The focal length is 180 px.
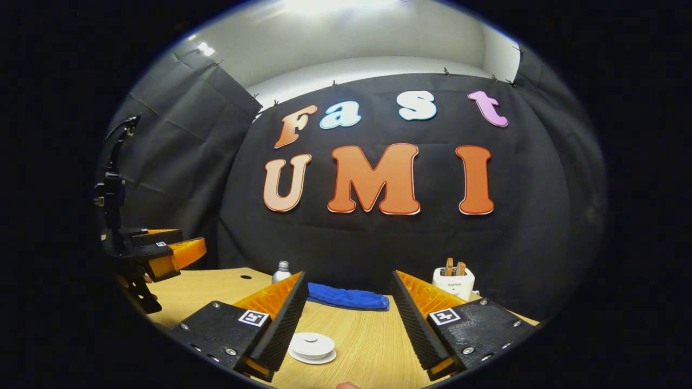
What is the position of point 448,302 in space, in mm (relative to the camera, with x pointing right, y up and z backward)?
(64, -74, -76)

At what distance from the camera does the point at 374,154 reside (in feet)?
2.317

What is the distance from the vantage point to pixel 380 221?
0.642 m

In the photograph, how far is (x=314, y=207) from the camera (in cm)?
75.1

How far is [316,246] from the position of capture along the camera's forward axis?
709 millimetres

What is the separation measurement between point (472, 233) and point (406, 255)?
267 millimetres

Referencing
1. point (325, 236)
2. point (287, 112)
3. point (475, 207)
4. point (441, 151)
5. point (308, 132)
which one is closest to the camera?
point (475, 207)

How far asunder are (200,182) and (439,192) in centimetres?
124.3

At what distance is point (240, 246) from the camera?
0.826m

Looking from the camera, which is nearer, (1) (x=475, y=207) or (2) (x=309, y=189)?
(1) (x=475, y=207)

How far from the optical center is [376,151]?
707 millimetres

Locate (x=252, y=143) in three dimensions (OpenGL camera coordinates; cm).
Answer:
(-72.2, 47.6, -110.6)

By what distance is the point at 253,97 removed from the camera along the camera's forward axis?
1.405 metres

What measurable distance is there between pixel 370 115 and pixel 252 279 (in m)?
1.102

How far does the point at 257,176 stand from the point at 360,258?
79.5cm

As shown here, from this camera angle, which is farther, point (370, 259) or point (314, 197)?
point (314, 197)

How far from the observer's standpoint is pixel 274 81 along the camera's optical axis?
1.596 m
